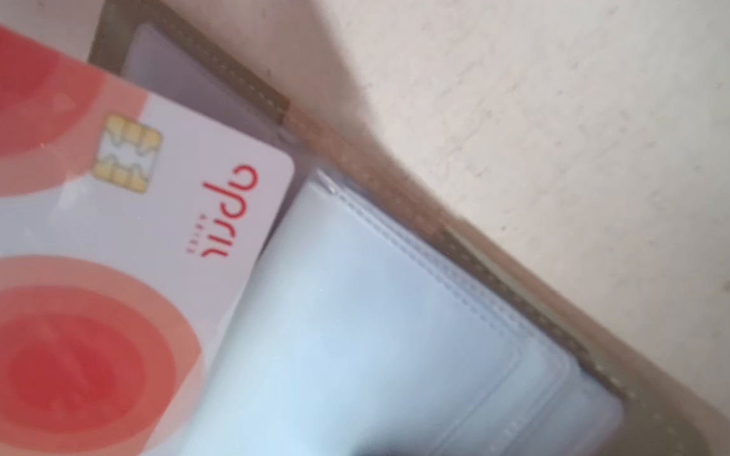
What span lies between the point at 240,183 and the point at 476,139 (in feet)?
0.151

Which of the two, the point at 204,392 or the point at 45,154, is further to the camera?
the point at 204,392

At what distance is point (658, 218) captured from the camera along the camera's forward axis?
74 mm

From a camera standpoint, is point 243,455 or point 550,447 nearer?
point 550,447

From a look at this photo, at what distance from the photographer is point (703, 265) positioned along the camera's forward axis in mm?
72

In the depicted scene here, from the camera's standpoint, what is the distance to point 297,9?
9.8 cm

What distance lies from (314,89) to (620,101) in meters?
0.060

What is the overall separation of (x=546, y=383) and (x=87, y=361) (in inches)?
3.62

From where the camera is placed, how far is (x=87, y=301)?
0.082m

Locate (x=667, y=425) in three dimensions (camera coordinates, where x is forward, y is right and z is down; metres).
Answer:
(0.075, 0.054, 0.033)

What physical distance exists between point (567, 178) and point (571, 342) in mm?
29

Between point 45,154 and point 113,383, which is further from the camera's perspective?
point 113,383

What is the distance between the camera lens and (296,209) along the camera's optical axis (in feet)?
0.301

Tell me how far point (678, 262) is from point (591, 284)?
1.4 centimetres

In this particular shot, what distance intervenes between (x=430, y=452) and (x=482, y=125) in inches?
2.48

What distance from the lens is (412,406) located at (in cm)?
8.7

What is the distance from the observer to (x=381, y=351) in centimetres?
8.8

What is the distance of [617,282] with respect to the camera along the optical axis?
0.077 meters

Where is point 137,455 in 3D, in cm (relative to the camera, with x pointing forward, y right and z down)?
(10.2, -5.6, 5.3)

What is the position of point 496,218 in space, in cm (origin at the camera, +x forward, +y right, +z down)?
(8.4, 2.6, -0.2)

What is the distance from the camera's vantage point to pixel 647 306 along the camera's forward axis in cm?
7.6
